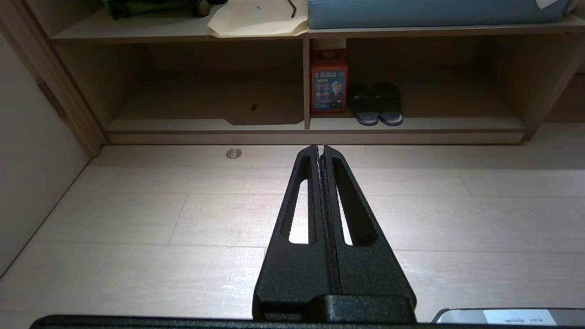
[request] Please tell me the depth of the point at x=167, y=278 as seen from the camera. In cm, please. A rough figure will do. Format: JSON
[reply] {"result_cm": 79}
[request] How far is the point at x=95, y=267 from where the picture was taken, in cm? A rough figure will do. Format: JSON
[reply] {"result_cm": 82}
[request] If I'm looking through this camera, how far away is the point at x=87, y=253, in cm? A rough figure will do. Format: JSON
[reply] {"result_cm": 85}
[request] What distance is the point at x=349, y=82 from the camera at, in cm? A rough figure will do. Format: JSON
[reply] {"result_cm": 129}
[request] Find the depth of the point at x=440, y=237. In cm, please. A rough figure will do. Format: JSON
[reply] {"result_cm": 84}
[request] the depth at the point at x=283, y=168, in cm? A rough figure will do. Format: JSON
[reply] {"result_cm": 106}
[request] What distance separates the point at x=95, y=267 from the point at x=283, y=168, in cm? A rough figure will do. Format: JSON
[reply] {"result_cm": 63}
[request] In this picture, how far from the camera is the point at x=113, y=214, in cm? A rough figure will do. Format: JSON
[reply] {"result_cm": 95}
